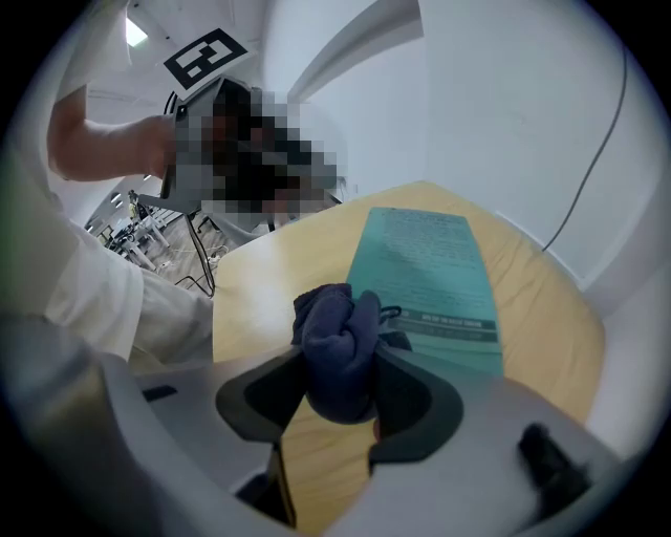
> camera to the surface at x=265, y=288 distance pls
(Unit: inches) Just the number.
9.3
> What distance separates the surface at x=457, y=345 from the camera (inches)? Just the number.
4.6
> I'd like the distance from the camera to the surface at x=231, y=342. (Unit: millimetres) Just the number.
183
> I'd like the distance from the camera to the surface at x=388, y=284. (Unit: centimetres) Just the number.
17.0
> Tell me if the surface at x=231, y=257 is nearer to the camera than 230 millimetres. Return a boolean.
False
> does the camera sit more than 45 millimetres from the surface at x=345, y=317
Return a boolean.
True
